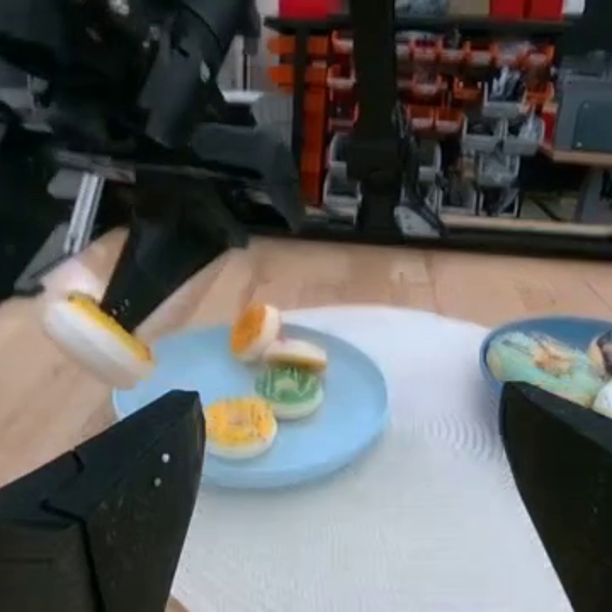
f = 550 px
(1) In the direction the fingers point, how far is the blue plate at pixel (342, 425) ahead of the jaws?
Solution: 21.3 centimetres
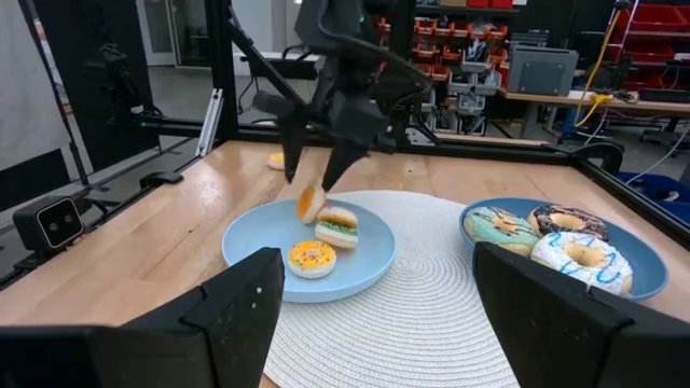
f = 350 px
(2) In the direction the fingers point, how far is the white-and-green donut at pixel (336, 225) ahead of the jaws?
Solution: 24.8 centimetres
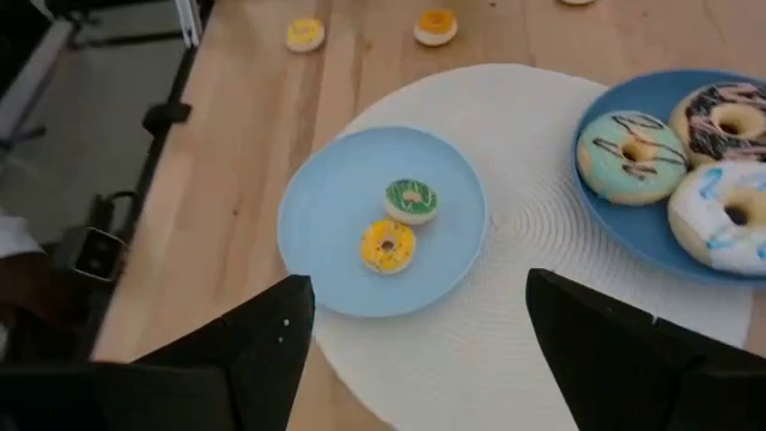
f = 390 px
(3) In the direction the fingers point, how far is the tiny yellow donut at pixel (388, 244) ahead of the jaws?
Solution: 20.0 centimetres
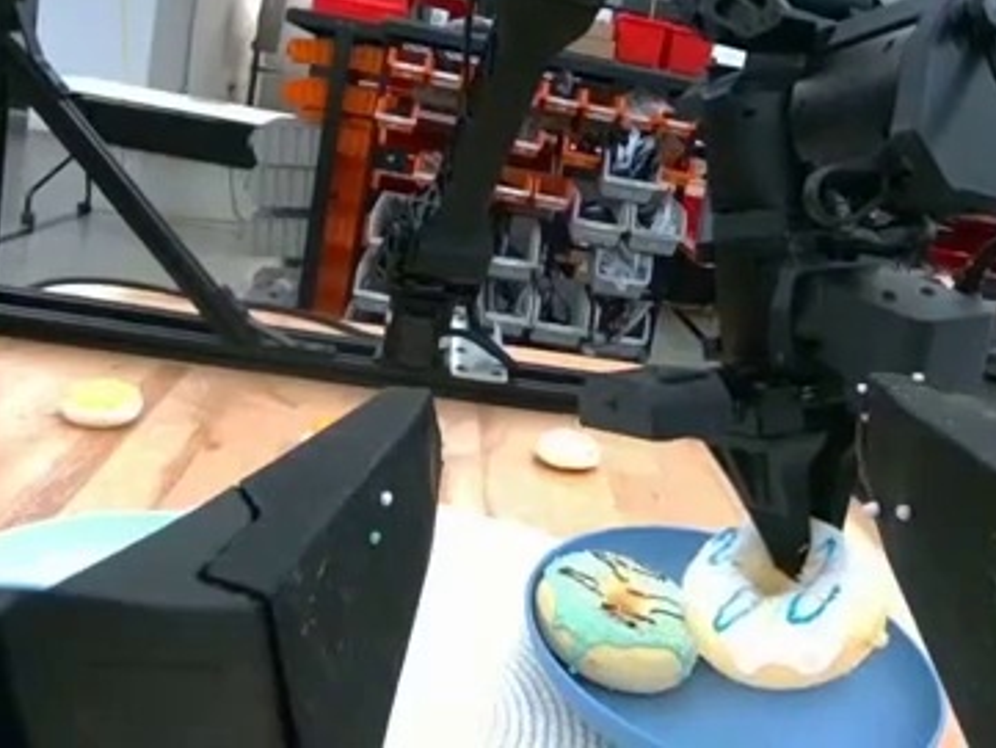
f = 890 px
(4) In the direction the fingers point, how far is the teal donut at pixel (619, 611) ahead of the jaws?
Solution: 22.8 centimetres
